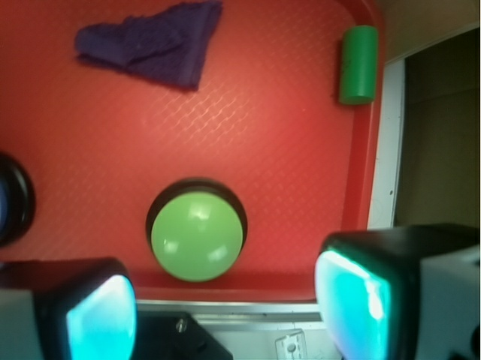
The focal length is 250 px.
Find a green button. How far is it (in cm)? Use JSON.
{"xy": [198, 235], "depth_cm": 19.2}
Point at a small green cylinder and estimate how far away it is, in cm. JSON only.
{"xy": [359, 39], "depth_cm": 20.6}
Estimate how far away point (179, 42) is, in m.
0.19
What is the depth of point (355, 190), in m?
0.23
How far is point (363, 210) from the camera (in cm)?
22.6
